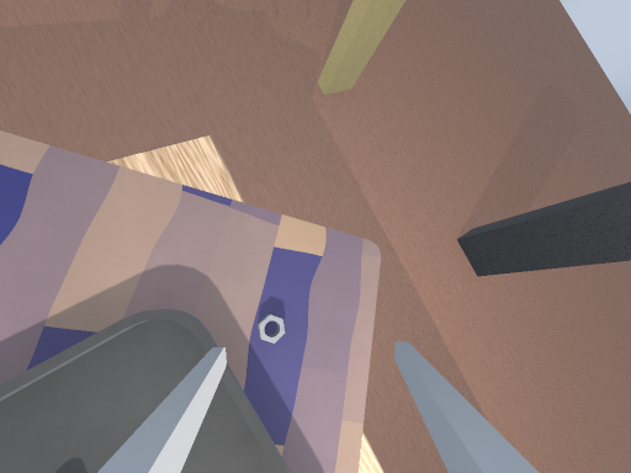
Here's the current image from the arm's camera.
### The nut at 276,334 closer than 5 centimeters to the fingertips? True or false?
False.

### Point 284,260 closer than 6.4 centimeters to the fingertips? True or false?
False.

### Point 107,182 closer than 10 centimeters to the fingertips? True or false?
False.

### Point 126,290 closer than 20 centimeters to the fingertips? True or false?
True.

